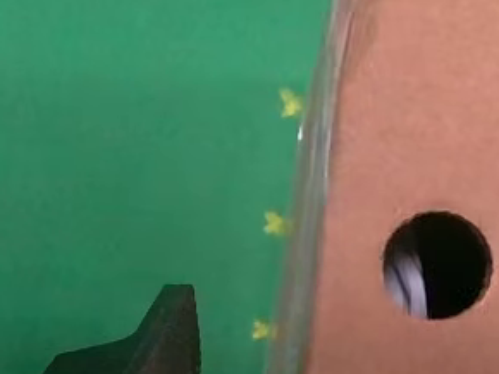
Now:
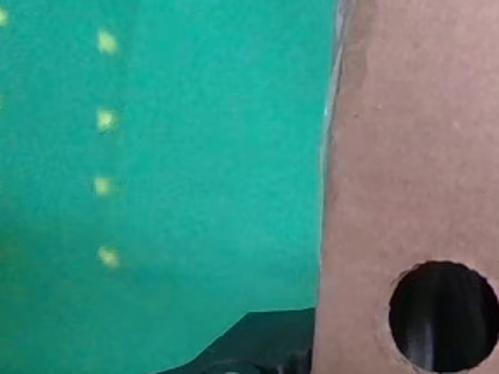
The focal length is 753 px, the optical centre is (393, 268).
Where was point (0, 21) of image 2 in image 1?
[291, 115]
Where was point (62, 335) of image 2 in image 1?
out of view
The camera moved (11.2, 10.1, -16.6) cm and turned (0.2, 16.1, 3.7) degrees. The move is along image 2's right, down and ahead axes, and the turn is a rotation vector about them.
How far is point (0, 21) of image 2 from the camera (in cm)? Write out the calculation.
Same point in image 1: (291, 115)
Lens distortion: small
Corrected for the turn = (291, 115) rotated by (-0.2, -16.1, -3.7) degrees = (50, 120)
Disparity in y = 120 - 21 = 99 px
Pixels from centre = 120 - 268 = -148 px
Depth = (focal length · move down - pixels from centre · move ahead) / disparity = (753 · 10.1 - (-148) · (-16.6)) / 99 = (7605.3 - 2456.8) / 99 = 5148.5 / 99 = 52.0 cm
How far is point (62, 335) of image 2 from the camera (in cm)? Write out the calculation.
Same point in image 1: out of view, so can't triangulate
Depth ≈ 52.1 cm
